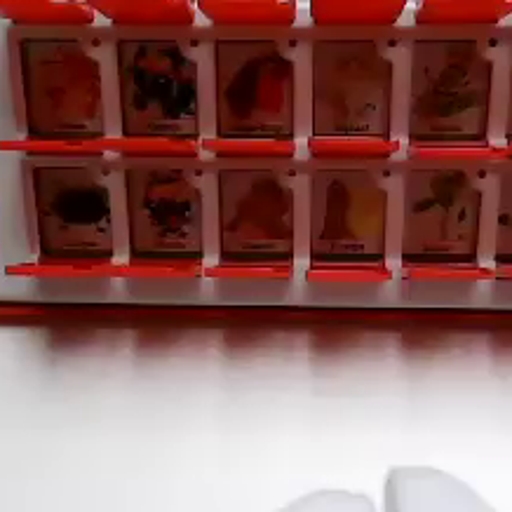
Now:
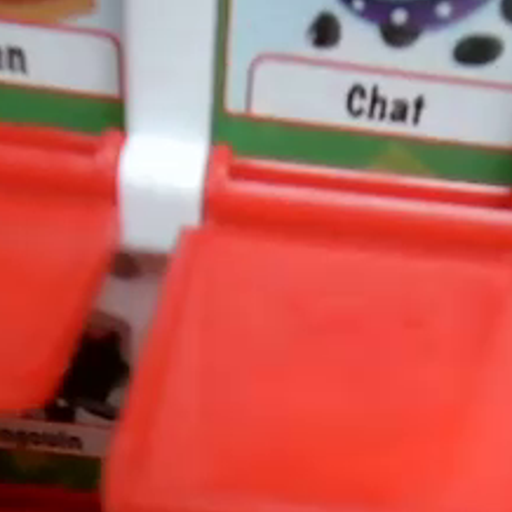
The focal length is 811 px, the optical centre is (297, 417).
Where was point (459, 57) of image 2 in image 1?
out of view
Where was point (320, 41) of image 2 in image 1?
out of view
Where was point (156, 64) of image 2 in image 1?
out of view
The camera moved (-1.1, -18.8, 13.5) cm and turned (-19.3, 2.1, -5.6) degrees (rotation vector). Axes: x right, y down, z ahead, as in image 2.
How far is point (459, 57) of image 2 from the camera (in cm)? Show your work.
Match in image 1: out of view, so can't triangulate
Depth by eye ≈ 6.0 cm
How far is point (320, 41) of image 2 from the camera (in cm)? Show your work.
Match in image 1: out of view, so can't triangulate
Depth by eye ≈ 6.0 cm
